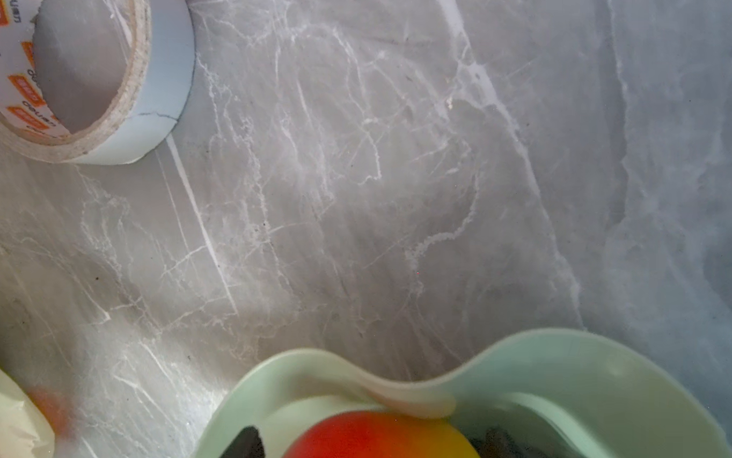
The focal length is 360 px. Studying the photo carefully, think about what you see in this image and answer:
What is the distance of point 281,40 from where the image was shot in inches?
5.91

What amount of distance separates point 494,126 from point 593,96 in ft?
0.11

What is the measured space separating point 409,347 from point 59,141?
160 millimetres

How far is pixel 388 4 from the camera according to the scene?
140 millimetres

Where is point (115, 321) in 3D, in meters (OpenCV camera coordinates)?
(-0.122, 0.043, 0.181)

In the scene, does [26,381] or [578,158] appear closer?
[578,158]

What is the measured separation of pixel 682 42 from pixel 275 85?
14.8 centimetres

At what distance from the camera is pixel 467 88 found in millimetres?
136

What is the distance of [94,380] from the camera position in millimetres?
187

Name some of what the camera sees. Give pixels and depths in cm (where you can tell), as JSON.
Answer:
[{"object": "tape roll", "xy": [71, 44], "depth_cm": 17.2}, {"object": "pale green wavy-rimmed dish", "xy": [601, 390]}]

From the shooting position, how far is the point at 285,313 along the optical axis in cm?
16.0

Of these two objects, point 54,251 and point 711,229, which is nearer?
point 711,229

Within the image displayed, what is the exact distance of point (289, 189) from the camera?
0.508 ft

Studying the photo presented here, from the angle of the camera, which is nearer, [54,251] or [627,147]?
[627,147]

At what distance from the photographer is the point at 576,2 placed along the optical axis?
0.13 m

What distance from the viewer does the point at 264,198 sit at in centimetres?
15.8

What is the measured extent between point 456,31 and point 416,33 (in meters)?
0.01

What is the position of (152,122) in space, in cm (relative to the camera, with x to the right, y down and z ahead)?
(-8.7, -4.1, 15.2)
